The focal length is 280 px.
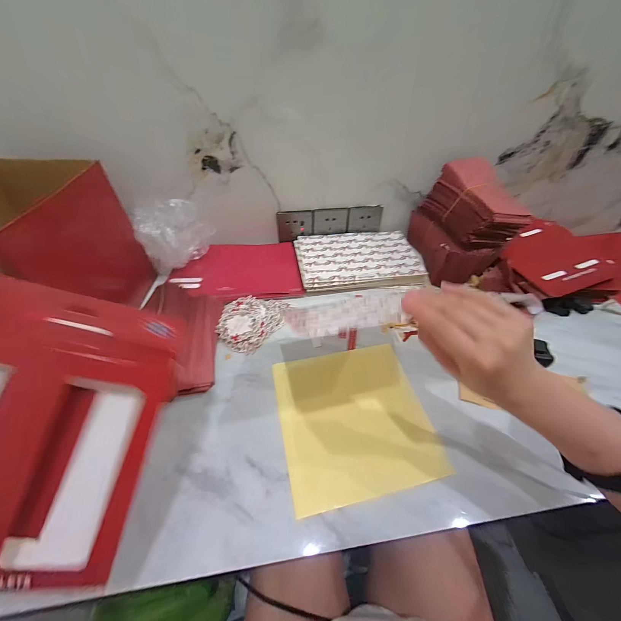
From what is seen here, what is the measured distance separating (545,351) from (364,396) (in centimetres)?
33.6

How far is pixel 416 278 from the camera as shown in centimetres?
62.1

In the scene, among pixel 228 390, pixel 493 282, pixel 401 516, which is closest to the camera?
pixel 401 516

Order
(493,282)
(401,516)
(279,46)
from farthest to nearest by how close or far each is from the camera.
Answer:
(493,282)
(279,46)
(401,516)

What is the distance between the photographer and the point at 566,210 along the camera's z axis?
0.743m

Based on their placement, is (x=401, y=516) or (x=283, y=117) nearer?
(x=401, y=516)

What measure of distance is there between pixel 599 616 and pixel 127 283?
1.264 metres

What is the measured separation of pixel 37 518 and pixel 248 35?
0.689 m

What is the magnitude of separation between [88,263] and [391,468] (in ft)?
1.950

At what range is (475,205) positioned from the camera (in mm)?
517

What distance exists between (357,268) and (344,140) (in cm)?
26.2

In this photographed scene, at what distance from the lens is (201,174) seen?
0.563 m

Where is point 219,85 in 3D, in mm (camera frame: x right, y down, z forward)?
(-161, -398, 489)

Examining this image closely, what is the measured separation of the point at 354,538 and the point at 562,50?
0.820 m

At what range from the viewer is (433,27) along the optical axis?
0.452 m

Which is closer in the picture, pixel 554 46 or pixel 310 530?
pixel 310 530

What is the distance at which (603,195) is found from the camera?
0.737 m

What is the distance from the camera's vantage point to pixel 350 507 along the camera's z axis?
329 millimetres

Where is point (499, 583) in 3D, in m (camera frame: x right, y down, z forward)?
(0.516, 0.746, 0.755)

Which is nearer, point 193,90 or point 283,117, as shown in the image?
point 193,90

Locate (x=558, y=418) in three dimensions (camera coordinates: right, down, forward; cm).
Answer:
(23.1, 10.1, 25.7)

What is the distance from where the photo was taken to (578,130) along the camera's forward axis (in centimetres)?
59.4

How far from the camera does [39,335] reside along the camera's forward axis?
0.241m
